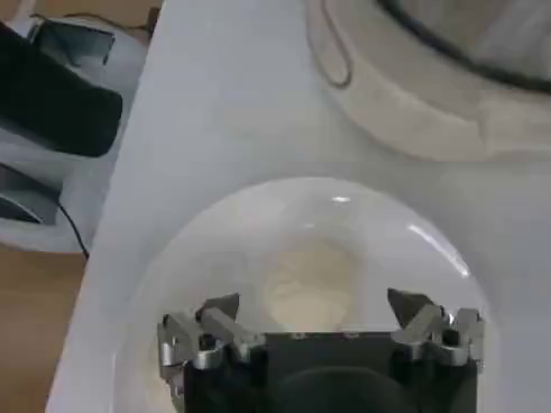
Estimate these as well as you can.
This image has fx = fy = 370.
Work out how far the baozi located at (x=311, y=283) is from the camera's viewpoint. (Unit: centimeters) Maybe 31.7 cm.
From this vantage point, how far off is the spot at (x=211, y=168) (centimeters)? Somewhere near 34.6 cm.
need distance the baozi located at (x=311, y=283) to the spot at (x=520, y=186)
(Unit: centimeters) That's roughly 23.6 cm.
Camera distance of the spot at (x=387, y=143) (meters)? The camera is 0.343 m from the spot at (x=387, y=143).
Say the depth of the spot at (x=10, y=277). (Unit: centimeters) Somewhere near 105.3 cm.
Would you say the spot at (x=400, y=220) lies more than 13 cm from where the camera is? yes
